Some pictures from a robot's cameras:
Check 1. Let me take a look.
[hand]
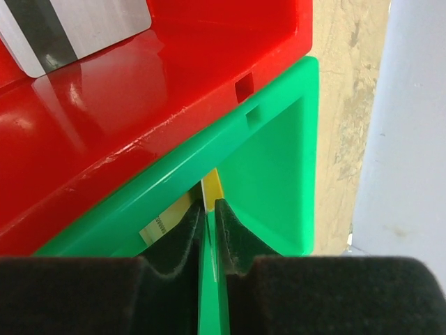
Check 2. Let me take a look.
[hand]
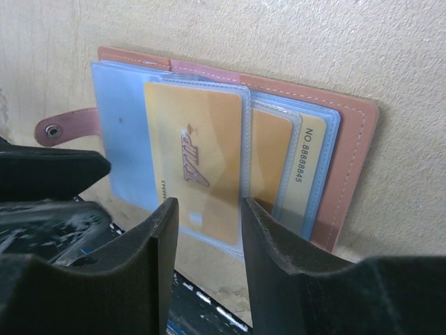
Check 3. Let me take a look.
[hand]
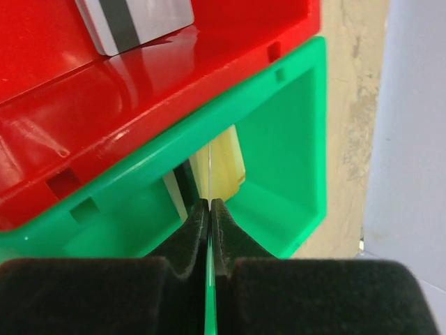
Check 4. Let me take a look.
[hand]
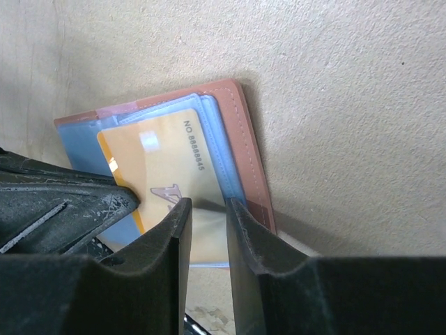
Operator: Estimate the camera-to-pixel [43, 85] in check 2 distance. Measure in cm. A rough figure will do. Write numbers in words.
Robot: twenty-four centimetres
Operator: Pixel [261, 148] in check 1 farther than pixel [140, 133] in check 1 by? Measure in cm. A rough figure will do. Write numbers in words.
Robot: eight centimetres
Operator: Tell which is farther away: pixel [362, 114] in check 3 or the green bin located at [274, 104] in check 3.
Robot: pixel [362, 114] in check 3
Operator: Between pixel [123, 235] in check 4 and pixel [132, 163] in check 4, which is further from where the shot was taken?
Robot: pixel [123, 235] in check 4
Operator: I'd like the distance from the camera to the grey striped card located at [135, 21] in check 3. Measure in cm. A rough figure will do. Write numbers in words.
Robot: fourteen centimetres
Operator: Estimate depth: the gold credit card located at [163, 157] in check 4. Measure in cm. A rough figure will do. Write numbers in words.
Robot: fifteen centimetres
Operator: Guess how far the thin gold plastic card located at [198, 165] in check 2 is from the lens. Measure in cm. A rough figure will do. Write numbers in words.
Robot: sixteen centimetres
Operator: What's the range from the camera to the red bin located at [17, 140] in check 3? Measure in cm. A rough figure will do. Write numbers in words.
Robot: nine centimetres
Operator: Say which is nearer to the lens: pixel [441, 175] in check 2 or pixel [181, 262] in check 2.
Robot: pixel [441, 175] in check 2
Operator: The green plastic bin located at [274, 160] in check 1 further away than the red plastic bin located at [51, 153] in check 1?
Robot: yes
